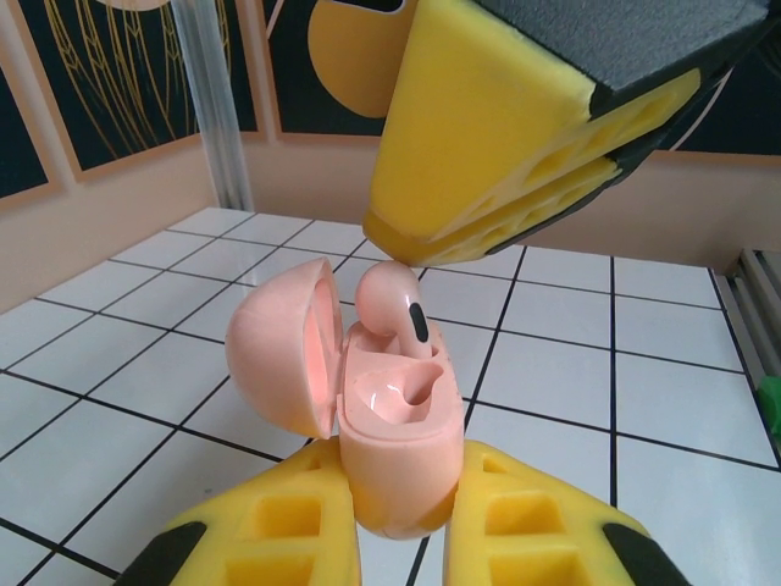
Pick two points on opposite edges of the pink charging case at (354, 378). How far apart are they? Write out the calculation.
True size ~ 4.5 cm
Opposite edges: (266, 282), (455, 488)
Apparent size = sqrt((455 - 266)**2 + (488 - 282)**2) = 280 px
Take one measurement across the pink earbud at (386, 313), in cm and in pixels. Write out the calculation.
True size ~ 1.2 cm
Opposite edges: (360, 319), (419, 307)
Apparent size = sqrt((419 - 360)**2 + (319 - 307)**2) = 60 px
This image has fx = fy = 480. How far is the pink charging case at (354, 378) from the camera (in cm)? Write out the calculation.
Distance = focal length * true size / apparent size = 480 * 4.5 / 280 = 7.7 cm
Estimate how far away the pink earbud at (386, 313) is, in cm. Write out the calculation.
Distance = focal length * true size / apparent size = 480 * 1.2 / 60 = 9.6 cm
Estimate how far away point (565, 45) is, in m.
0.073
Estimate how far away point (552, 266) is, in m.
0.552
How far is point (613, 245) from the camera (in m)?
0.623
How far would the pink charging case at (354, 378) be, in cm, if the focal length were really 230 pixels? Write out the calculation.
Distance = focal length * true size / apparent size = 230 * 4.5 / 280 = 3.7 cm
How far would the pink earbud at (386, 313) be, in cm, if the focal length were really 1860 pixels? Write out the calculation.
Distance = focal length * true size / apparent size = 1860 * 1.2 / 60 = 37.2 cm
